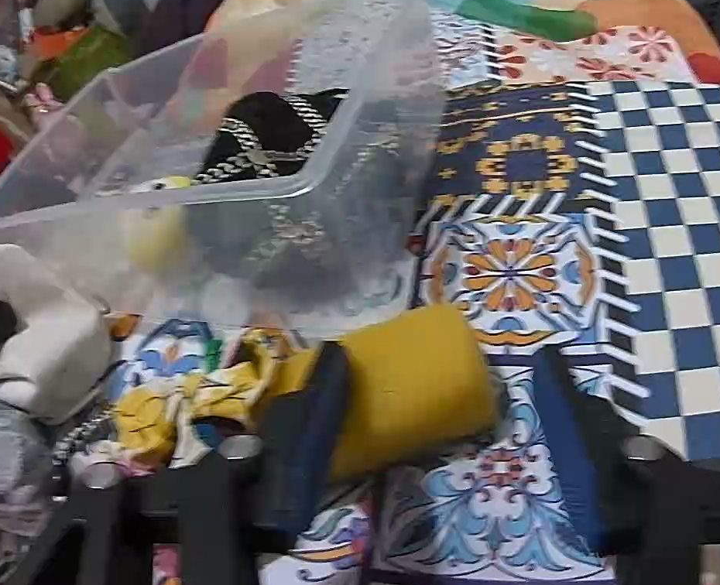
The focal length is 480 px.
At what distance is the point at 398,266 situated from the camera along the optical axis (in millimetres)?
176

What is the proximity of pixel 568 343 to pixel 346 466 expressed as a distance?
3.02 inches

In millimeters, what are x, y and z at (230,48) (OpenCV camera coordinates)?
(-84, -145, 258)

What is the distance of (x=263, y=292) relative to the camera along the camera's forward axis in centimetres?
16.1

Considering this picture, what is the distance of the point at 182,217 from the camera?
13.2 centimetres

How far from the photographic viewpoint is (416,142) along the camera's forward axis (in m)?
0.19

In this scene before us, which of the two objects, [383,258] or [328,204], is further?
[383,258]

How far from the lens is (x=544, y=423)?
0.10 meters

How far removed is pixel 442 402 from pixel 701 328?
3.47 inches

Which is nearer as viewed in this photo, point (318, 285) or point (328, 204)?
point (328, 204)

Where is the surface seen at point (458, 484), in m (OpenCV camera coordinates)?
(0.026, 0.054, 0.124)

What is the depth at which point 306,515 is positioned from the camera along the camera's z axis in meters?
0.07

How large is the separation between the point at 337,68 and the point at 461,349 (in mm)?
207

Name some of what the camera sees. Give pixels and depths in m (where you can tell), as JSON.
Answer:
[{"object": "mustard-yellow sponge", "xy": [413, 387], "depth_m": 0.114}, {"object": "white cloth", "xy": [41, 333], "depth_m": 0.172}, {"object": "clear plastic bin", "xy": [327, 186]}, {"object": "yellow floral fabric", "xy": [180, 402]}]

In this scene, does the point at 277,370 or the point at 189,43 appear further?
the point at 189,43

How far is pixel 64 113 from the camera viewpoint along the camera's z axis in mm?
267

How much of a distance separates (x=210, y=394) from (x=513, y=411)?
0.09 meters

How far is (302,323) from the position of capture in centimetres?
17.4
